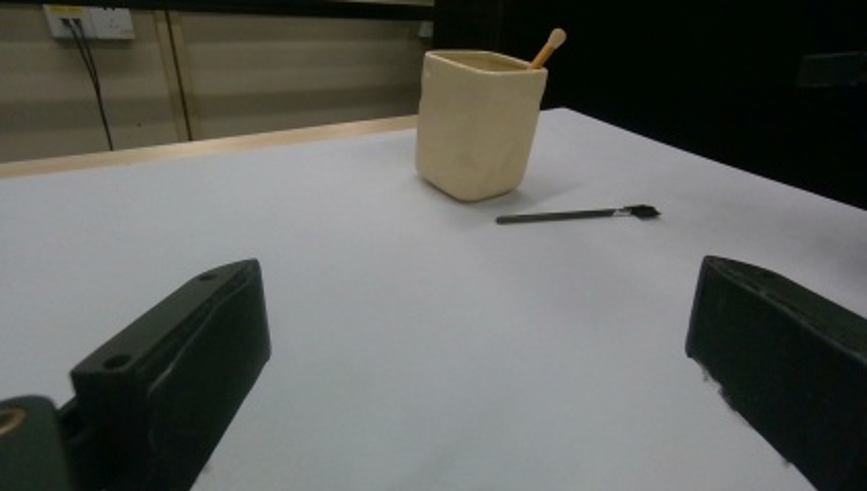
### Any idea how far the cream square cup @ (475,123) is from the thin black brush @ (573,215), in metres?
0.119

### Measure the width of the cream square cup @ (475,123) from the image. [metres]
0.099

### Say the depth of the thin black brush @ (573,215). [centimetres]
38.4

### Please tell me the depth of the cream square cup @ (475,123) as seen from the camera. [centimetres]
34.3

